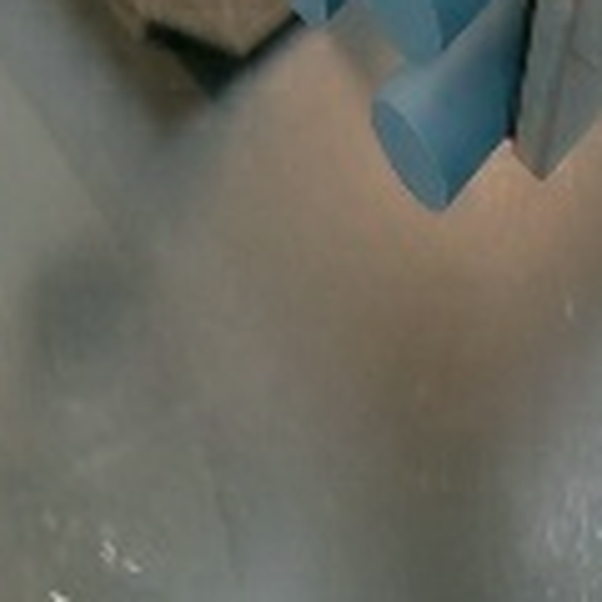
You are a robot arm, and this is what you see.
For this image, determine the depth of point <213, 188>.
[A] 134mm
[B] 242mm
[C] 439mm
[B]
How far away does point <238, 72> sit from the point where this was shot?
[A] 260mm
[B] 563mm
[A]
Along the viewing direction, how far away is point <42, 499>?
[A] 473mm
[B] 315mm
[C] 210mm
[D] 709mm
[C]
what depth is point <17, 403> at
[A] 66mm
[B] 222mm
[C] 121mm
[B]
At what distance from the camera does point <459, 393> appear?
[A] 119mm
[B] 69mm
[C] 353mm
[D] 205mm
[D]
